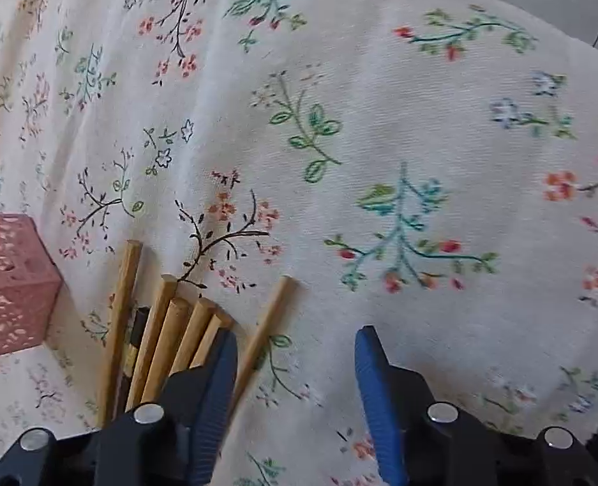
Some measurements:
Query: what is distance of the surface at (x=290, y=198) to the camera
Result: Around 0.148m.
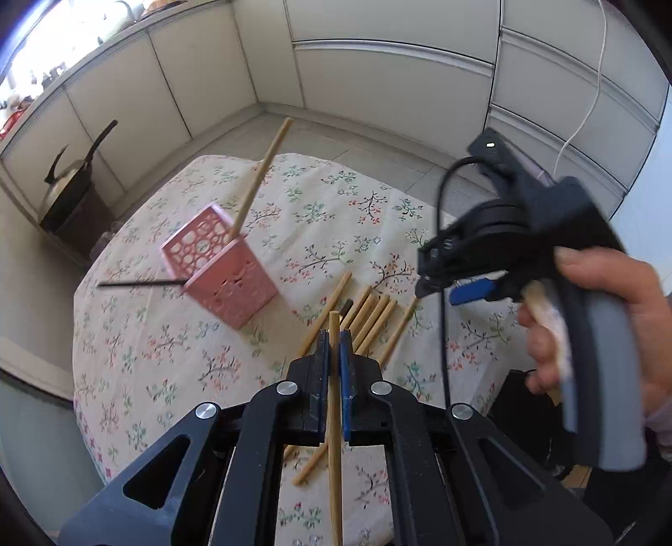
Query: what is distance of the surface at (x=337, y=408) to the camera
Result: Around 0.114m.
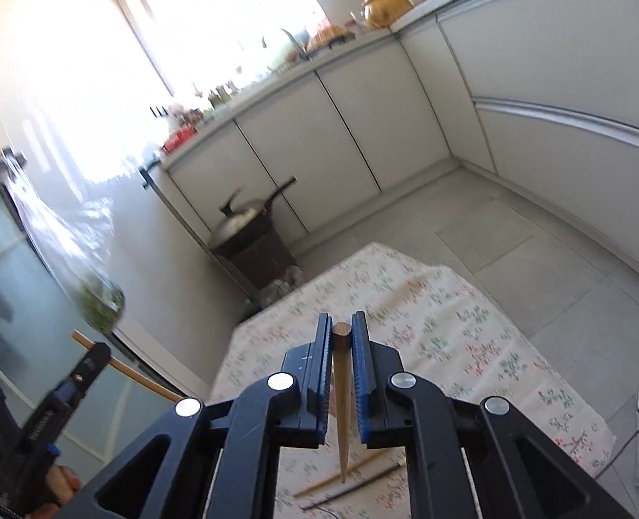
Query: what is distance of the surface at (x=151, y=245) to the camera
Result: Around 0.957m.
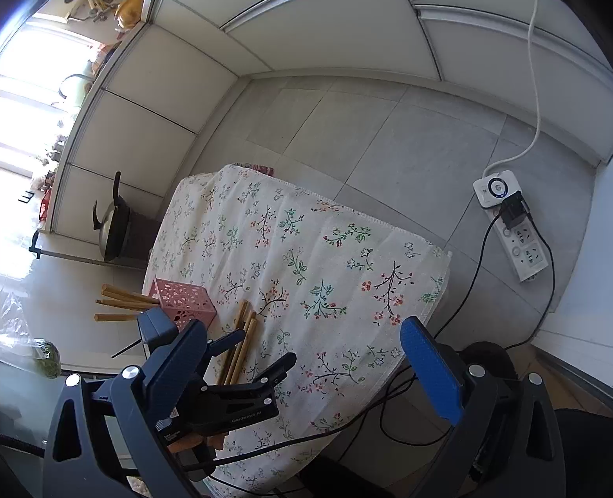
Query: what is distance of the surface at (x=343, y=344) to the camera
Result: Around 0.233m.
